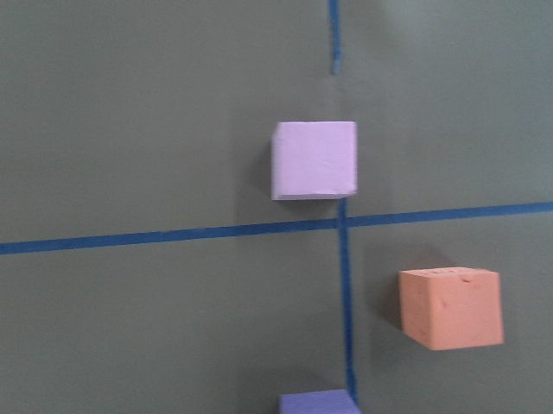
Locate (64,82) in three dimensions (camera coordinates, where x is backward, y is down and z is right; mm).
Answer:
(-358, -113, -190)

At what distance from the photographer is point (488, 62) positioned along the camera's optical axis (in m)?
0.403

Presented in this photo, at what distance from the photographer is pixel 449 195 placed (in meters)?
0.393

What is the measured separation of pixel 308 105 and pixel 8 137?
270 millimetres

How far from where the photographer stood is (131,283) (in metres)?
0.356

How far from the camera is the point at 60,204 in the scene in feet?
1.159

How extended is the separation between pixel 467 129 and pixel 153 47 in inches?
12.30

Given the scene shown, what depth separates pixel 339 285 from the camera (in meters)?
0.377

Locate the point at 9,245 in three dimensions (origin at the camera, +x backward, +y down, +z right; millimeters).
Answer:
(-347, 32, -232)

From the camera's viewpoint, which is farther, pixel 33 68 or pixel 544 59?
pixel 544 59

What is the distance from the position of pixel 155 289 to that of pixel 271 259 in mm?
107

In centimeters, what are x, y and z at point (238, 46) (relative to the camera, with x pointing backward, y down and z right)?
(-37.6, -15.3, -3.5)

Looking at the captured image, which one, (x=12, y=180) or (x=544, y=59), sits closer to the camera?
(x=12, y=180)

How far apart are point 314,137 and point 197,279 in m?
0.164

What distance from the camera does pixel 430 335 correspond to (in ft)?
1.068

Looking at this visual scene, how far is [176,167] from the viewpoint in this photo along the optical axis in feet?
1.199

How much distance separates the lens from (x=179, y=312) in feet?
1.179

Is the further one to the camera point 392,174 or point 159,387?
point 392,174

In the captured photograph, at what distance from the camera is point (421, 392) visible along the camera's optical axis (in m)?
0.380

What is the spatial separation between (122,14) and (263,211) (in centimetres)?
22.2

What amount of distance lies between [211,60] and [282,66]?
6.6 centimetres
